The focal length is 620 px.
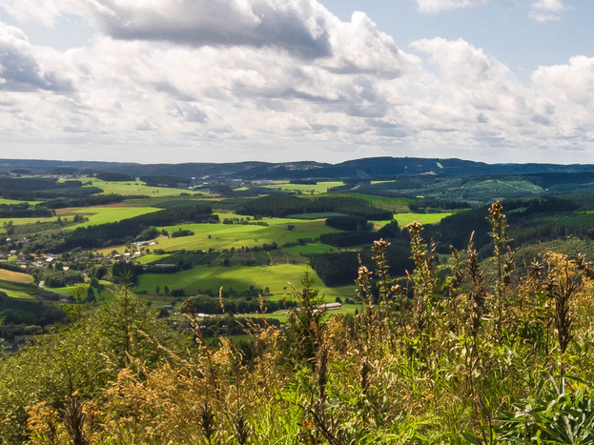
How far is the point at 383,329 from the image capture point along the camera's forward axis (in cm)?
710

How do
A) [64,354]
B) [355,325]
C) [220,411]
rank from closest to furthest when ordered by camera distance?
[220,411], [355,325], [64,354]

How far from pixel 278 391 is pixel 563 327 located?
2454 millimetres

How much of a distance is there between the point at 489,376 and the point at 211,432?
1992mm

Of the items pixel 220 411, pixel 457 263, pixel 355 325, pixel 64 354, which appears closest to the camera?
pixel 220 411

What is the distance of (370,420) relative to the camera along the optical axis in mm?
4654

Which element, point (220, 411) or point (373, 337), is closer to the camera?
point (220, 411)

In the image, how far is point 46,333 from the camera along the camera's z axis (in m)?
65.3

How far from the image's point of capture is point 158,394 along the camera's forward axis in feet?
20.9

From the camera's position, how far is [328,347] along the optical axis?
5.84 m

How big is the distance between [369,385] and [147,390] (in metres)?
2.12

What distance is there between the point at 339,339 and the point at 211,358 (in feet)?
5.03

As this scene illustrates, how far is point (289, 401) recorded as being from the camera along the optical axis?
5153 millimetres

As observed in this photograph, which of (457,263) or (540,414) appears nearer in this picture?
(540,414)

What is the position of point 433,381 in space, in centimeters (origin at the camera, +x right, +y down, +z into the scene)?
(116, 132, 518)

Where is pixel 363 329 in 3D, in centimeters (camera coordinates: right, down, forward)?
(88, 125, 759)

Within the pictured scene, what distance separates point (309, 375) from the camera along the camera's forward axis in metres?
5.77

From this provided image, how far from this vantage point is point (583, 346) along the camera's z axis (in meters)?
4.88

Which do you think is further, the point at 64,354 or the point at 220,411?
the point at 64,354

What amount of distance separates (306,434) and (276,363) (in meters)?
3.04

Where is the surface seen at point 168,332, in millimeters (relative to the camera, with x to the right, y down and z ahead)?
(-7000, 7021, 47007)

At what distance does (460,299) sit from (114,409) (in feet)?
11.4

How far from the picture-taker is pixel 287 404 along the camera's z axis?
5.31 metres
